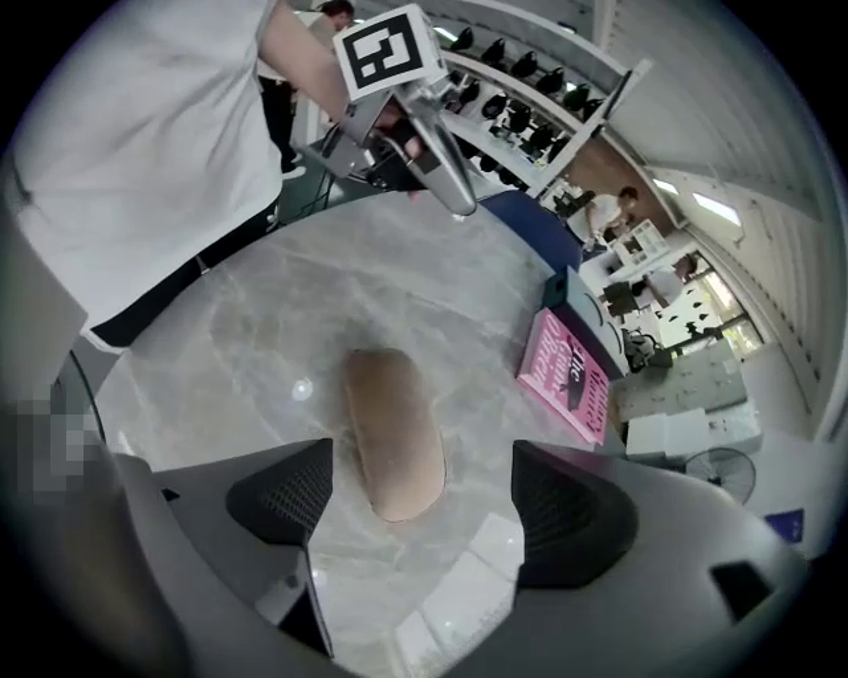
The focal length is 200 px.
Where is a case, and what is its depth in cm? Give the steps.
Position in the image: (388, 431)
Endpoints: (355, 441), (437, 423)
Span in the image = sqrt((437 - 355)^2 + (441 - 423)^2) = 84 px
Real span: about 7.6 cm
Distance from the camera = focal length * real span / span in the image = 200 * 7.6 / 84 = 18.1 cm
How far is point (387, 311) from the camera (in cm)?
25.5
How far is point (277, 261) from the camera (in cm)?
22.4
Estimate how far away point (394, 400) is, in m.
0.176
